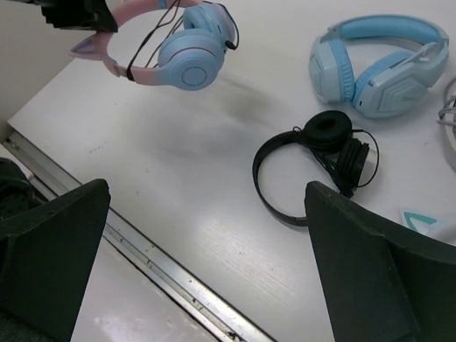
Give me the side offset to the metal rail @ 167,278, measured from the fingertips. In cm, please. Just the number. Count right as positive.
-6.7
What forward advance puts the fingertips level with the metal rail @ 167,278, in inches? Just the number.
3.4
